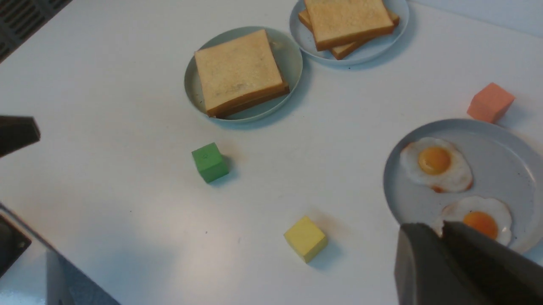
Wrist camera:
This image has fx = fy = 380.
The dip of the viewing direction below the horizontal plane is 58 deg.
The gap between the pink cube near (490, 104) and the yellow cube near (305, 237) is 25.1 centimetres.
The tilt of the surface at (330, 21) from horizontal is 1 deg.
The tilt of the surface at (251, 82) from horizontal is 4 deg.
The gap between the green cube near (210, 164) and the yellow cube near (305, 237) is 13.1 centimetres.
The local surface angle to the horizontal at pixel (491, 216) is 9 deg.
